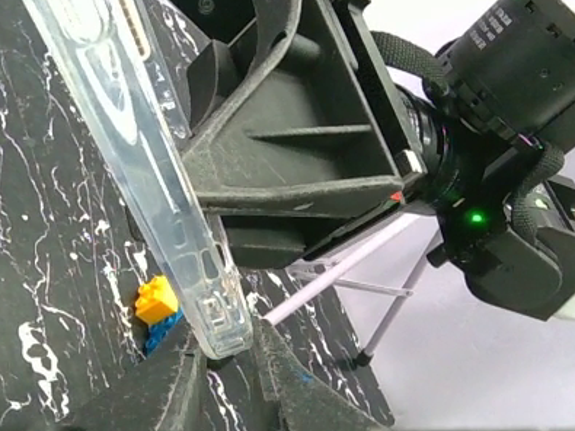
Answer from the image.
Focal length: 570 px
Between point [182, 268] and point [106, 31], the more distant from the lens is point [182, 268].
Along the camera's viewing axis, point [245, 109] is 17.9 centimetres out.
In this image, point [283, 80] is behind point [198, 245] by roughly 9.6 centimetres.
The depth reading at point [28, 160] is 45.8 centimetres.
